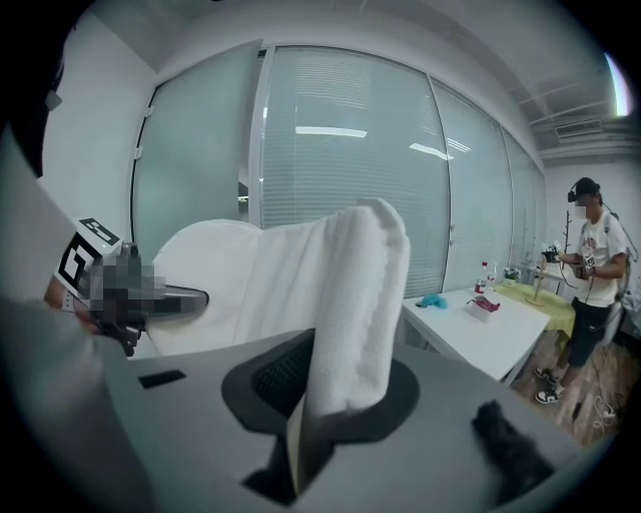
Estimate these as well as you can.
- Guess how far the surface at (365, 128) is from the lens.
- 0.64 m
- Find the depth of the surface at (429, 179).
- 0.71 m
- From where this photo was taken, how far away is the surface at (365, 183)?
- 0.70 m
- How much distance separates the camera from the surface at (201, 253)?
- 0.16 m
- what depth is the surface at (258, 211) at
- 0.66 m
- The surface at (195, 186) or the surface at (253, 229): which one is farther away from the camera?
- the surface at (195, 186)
